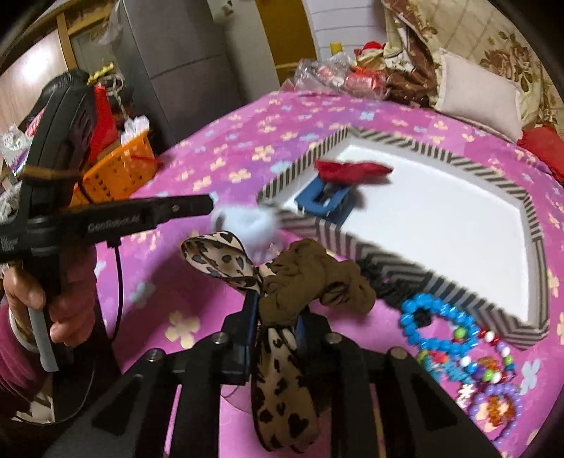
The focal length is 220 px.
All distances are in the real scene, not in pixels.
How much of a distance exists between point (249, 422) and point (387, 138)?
1.276 feet

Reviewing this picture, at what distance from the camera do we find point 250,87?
1.397 meters

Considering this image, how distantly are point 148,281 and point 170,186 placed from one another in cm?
23.5

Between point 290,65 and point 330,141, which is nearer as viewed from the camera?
point 330,141

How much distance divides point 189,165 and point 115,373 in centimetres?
43.2

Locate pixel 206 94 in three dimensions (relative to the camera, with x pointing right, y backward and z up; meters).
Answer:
(-0.400, -1.056, 0.899)

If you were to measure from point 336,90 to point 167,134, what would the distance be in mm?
936

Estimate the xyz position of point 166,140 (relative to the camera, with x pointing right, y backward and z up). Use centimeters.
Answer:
(-63.0, -108.3, 60.3)

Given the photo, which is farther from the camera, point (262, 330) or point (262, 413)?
point (262, 330)

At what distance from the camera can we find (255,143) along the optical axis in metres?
0.435

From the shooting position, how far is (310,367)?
0.068 meters

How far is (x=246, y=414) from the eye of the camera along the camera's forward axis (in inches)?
4.74

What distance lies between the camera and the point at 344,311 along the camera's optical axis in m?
0.161

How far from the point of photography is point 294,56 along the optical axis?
0.960m

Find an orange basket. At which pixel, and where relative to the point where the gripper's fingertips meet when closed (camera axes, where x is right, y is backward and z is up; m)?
[120, 169], offset (-0.354, -0.261, 0.204)

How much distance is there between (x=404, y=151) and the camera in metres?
0.269

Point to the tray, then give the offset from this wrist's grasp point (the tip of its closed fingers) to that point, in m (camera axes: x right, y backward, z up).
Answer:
(387, 257), offset (0.086, -0.017, 0.024)

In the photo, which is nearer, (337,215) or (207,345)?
(207,345)

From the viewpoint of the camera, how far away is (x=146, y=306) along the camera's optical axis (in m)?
0.209
